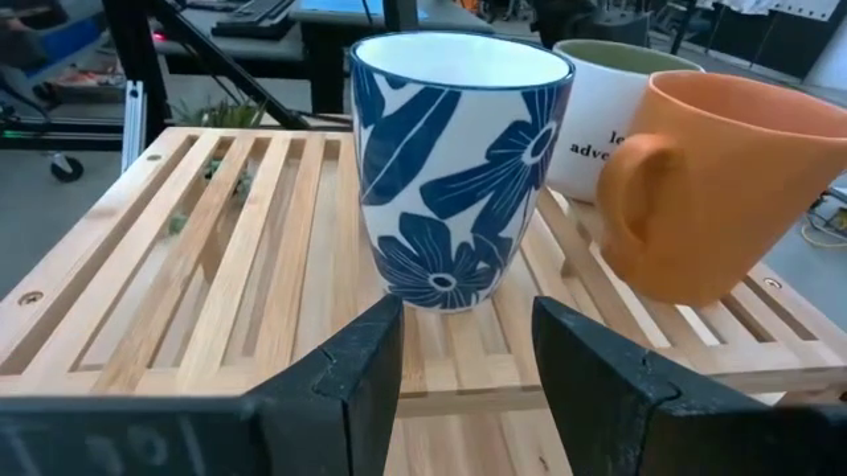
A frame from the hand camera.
**Question:** Sweeping the orange mug located at (728,185) farther from the blue-flowered white mug located at (455,172): fingers go on which side of the orange mug located at (728,185), left or right, in the camera view?
**Answer:** left

**Question:** To push the blue-flowered white mug located at (455,172) away from the orange mug located at (728,185), which side of the blue-flowered white mug located at (455,172) does my hand go on, left or right, from the camera's view?
**Answer:** right

